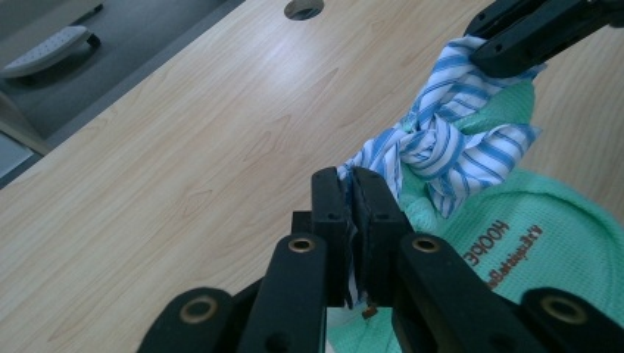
### distance from camera to point x=430, y=269 in millimeters? No need to be exact.
61 mm

### I want to know how far point x=11, y=243 is from the camera. (in millimeters) No need to be exact.
283 mm

### Estimate the camera's range to point x=18, y=111. (in millimeters) No need to be exact.
1260 mm

### What's the distance from my viewpoint to point x=501, y=231 in millimeters? No need to be exact.
206 mm

